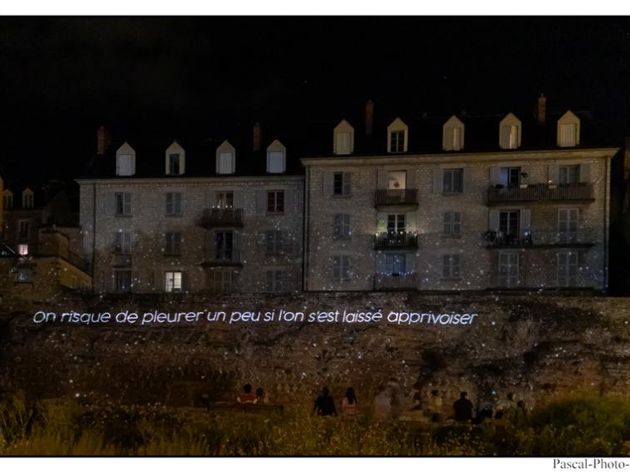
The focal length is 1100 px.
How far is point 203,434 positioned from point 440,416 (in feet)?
19.1

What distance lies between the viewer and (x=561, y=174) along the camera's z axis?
31627 millimetres

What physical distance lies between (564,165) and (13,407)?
54.2 ft

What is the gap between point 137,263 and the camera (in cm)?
3265

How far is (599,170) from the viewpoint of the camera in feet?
103

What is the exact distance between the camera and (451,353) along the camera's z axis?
2792 cm

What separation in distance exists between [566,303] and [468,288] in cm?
377

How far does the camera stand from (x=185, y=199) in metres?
33.2

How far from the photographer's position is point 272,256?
32453mm

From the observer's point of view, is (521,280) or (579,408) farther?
(521,280)

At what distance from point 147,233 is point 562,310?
12.4 metres

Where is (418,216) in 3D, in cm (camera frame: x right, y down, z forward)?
(300, -57, 3191)

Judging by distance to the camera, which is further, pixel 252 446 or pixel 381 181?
pixel 381 181

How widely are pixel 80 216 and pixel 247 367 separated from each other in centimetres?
831

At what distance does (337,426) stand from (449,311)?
14.3ft

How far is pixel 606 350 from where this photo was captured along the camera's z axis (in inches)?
1078

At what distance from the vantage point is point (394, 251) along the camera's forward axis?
104ft

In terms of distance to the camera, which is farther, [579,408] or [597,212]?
[597,212]

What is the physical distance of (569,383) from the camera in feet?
88.6

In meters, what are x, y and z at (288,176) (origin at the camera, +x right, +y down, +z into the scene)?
(-0.81, -1.80, 33.01)

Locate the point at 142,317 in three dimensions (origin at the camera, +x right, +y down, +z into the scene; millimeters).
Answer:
(-4622, 2161, 29474)
